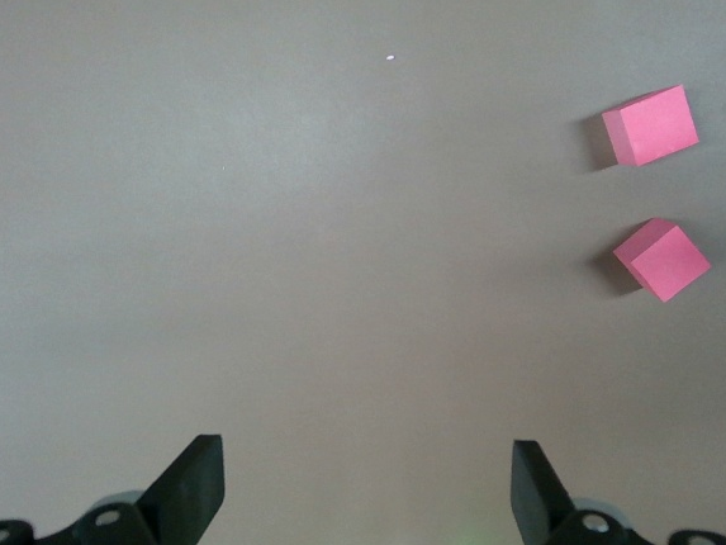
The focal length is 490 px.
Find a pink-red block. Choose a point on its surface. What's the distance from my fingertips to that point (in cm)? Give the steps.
Where the fingertips would meet: at (368, 464), depth: about 16.4 cm
Pink-red block: at (658, 254), depth: about 50.9 cm
Ahead = object depth - fingertip depth = 50.9 - 16.4 = 34.5 cm
Right of the fingertips: about 28.0 cm
Down from the fingertips: about -8.8 cm
Distance = sqrt(ahead^2 + right^2 + down^2) = sqrt(34.5^2 + 28.0^2 + (-8.8)^2) = 45.3 cm
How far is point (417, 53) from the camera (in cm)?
53.5
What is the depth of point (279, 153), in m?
0.576
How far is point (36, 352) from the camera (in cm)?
67.3
